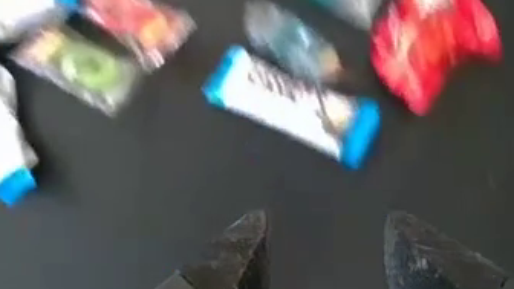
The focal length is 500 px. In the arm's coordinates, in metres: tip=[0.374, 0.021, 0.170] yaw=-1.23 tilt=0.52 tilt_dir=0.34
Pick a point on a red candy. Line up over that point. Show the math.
Red candy: pixel (435, 29)
Spot straight below the gripper: (306, 236)
Error right in the picture ~ 0.075 m
Error up in the picture ~ 0.118 m
Picture right, in the arm's axes = (cos(yaw), sin(yaw)) = (cos(-1.23), sin(-1.23)) = (0.334, -0.942)
Picture up, in the arm's axes = (-sin(yaw), cos(yaw)) = (0.942, 0.334)
Move = error right * picture right + error up * picture up = 0.075 * (0.334, -0.942) + 0.118 * (0.942, 0.334) = (0.136, -0.031) m
New position = tip + move = (0.374, 0.021) + (0.136, -0.031) = (0.510, -0.010) m
Distance to move = sqrt(0.136**2 + (-0.031)**2) = 0.139 m
Already lined up (within 0.02 m)? 0.139 >= 0.02, so no
